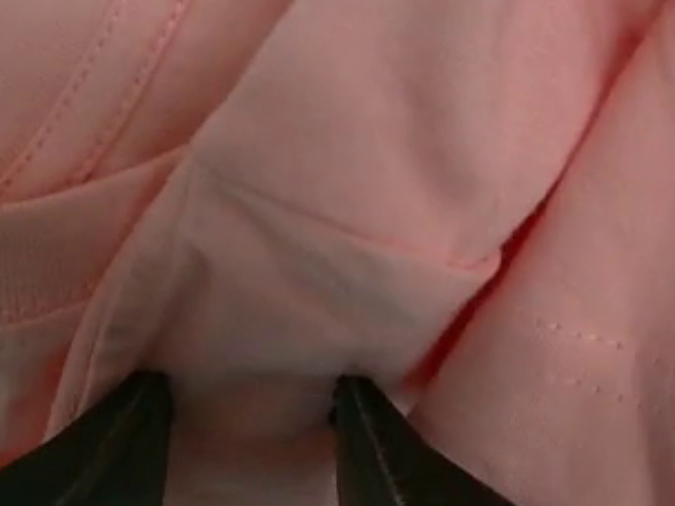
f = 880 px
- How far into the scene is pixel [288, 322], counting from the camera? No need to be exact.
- about 14 cm
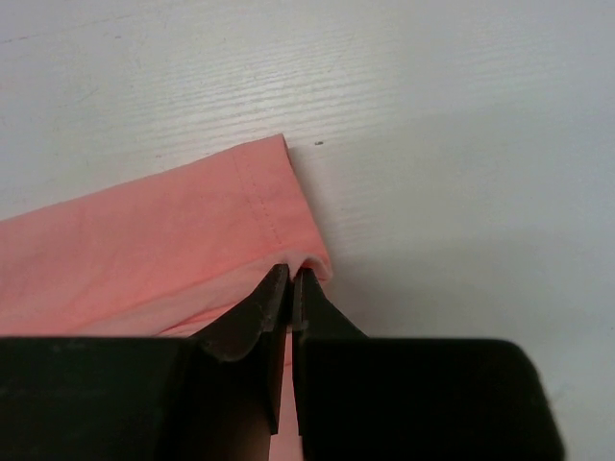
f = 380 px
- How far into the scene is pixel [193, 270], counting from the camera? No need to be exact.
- about 19 cm
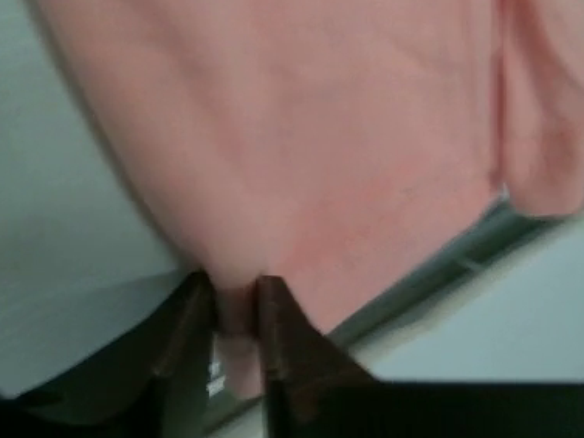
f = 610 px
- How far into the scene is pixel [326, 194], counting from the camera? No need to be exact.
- about 15 cm
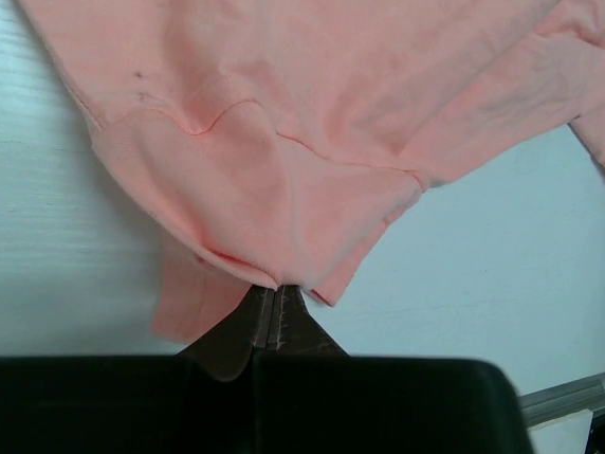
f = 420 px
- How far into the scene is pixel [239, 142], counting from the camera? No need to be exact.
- about 18 cm
